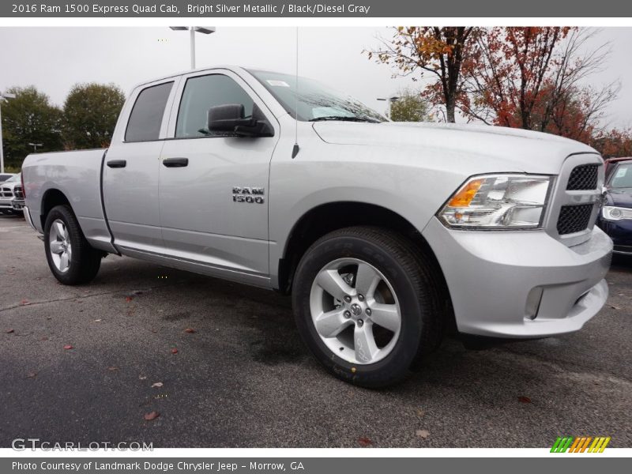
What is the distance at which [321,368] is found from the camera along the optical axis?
278 cm

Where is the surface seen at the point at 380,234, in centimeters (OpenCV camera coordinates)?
(34, -1, 240)

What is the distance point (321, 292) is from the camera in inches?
104

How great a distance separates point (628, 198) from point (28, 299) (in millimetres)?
7088

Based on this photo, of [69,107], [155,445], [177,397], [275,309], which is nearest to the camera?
[155,445]

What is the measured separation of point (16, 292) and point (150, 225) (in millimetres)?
1992

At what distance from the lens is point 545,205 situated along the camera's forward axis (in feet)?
6.88

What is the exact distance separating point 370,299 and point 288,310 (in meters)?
1.71

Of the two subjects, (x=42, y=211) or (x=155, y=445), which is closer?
(x=155, y=445)

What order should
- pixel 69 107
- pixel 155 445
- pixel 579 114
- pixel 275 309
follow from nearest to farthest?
pixel 155 445 < pixel 275 309 < pixel 579 114 < pixel 69 107

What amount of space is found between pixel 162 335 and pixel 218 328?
42 cm

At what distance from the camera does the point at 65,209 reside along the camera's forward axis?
4680 mm

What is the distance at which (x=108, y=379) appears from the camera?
8.66ft

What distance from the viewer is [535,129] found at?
1384 centimetres

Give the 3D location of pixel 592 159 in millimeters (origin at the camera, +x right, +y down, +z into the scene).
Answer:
(1499, -423, 2457)

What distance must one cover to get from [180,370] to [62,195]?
3.07 metres

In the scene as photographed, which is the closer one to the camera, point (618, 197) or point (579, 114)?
point (618, 197)

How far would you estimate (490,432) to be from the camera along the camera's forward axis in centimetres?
212

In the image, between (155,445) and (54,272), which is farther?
(54,272)

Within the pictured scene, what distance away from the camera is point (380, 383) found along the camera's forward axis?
241 centimetres

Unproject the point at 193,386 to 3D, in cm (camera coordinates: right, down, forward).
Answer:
(-69, 84, 255)

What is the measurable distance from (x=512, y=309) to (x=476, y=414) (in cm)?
62

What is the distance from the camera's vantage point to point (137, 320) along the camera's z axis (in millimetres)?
3719
